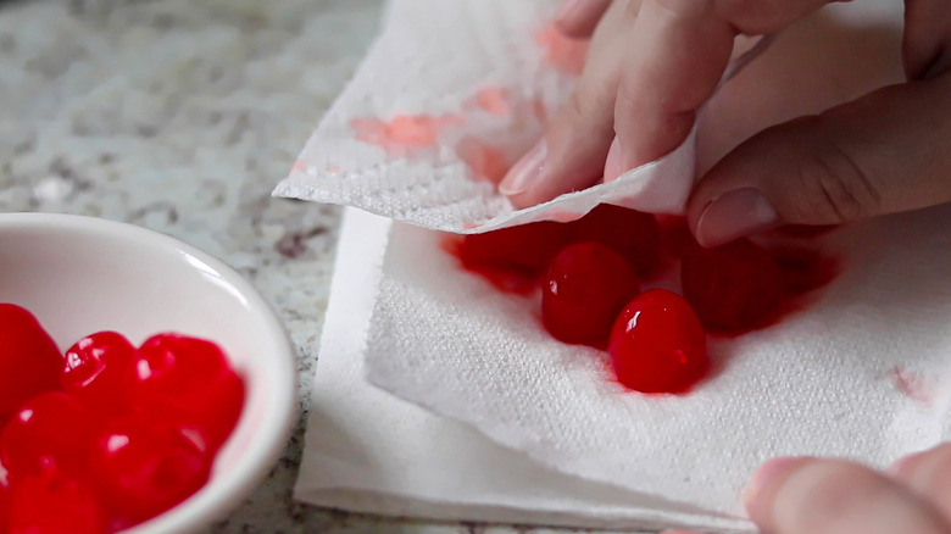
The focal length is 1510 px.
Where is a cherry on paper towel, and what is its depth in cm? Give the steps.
Position in the image: (587, 293)
Endpoints: (562, 340), (610, 248)
Apparent span = sqrt((610 - 562)**2 + (340 - 248)**2) = 104 px
Actual span ~ 2.1 cm
Depth = focal length * actual span / apparent span = 1510 * 2.1 / 104 = 30.5 cm
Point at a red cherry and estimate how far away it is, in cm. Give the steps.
Position in the image: (187, 388)
Endpoints: (140, 348), (233, 428)
Apparent span = sqrt((233 - 140)**2 + (428 - 348)**2) = 123 px
Actual span ~ 2.1 cm
Depth = focal length * actual span / apparent span = 1510 * 2.1 / 123 = 25.8 cm
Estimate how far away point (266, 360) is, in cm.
26.4
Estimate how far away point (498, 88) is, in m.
0.348
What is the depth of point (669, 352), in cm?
28.4
